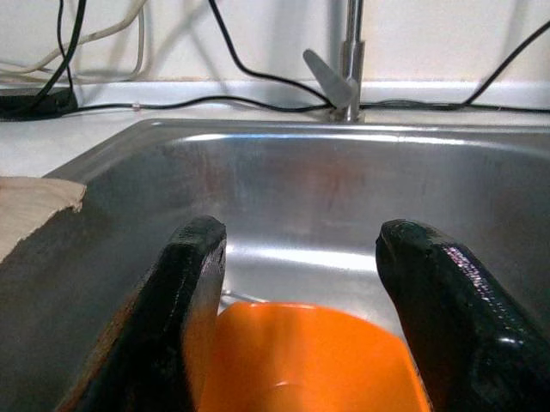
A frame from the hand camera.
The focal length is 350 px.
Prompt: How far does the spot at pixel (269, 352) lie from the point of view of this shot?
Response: approx. 0.297 m

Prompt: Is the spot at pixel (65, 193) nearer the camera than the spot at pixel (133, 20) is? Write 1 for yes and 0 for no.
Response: 1

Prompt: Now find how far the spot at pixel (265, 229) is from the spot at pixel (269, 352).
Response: approx. 0.186 m

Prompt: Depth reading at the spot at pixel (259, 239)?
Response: approx. 0.463 m

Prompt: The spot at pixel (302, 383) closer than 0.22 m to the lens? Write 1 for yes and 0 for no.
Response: 0

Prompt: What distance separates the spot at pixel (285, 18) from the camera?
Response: approx. 0.435 m

